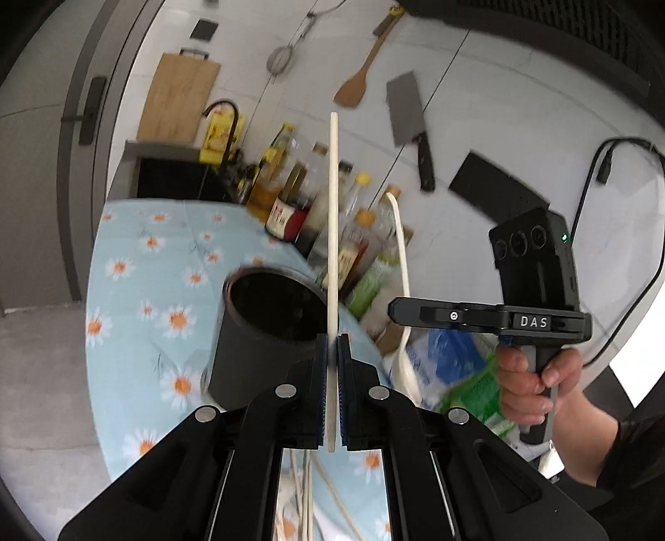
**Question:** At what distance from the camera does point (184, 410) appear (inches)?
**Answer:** 9.2 in

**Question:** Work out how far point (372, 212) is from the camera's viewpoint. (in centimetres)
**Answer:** 44.8 cm

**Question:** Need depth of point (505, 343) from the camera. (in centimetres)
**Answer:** 18.2 cm

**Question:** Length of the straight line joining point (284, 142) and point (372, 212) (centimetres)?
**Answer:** 36.6 cm

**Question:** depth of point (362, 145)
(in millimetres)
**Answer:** 551 mm

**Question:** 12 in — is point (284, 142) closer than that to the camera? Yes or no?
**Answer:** no

